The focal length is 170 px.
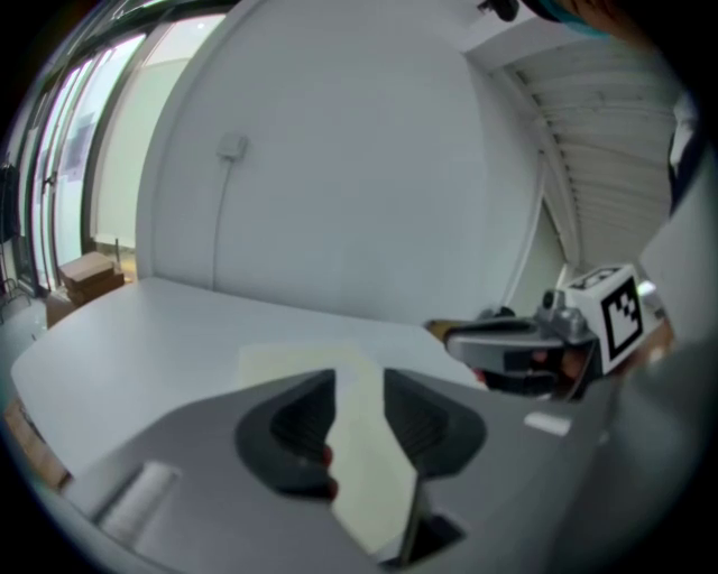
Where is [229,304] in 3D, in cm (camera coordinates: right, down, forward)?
(-42.6, 5.8, 46.9)

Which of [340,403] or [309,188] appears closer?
[340,403]

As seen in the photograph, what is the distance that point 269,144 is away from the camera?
432 millimetres

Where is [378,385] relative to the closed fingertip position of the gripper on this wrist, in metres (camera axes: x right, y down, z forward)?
(0.025, 0.126, 0.172)

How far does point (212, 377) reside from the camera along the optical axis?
23.6 cm

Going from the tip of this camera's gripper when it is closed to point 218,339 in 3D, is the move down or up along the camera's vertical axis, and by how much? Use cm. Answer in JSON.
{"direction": "down", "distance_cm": 7.3}

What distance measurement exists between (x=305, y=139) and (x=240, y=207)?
12.93 inches

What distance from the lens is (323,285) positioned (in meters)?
0.68

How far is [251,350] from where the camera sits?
10.37 inches

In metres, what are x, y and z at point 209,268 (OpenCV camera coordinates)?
(-0.565, -0.068, 0.506)

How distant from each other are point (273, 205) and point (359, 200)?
1.032ft

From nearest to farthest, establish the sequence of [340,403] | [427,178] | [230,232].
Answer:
[340,403] < [230,232] < [427,178]

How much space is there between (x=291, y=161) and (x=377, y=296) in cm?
64.5

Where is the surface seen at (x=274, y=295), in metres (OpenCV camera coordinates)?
(-0.340, 0.034, 0.625)

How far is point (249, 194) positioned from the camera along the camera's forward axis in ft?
1.56

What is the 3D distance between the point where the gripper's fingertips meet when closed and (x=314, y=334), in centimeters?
39.7

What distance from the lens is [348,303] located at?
743 mm

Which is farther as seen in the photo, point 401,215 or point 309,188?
point 401,215

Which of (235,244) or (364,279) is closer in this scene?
(235,244)

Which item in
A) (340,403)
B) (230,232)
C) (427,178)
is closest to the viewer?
(340,403)

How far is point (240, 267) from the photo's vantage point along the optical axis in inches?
21.59

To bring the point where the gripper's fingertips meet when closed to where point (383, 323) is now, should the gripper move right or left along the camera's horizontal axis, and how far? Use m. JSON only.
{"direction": "right", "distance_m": 0.081}

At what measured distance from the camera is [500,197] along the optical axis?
84.1 centimetres

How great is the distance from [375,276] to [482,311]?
3.403 ft

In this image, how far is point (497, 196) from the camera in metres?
0.83

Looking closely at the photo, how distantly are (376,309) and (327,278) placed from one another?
289 millimetres

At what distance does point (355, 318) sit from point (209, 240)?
0.61 m
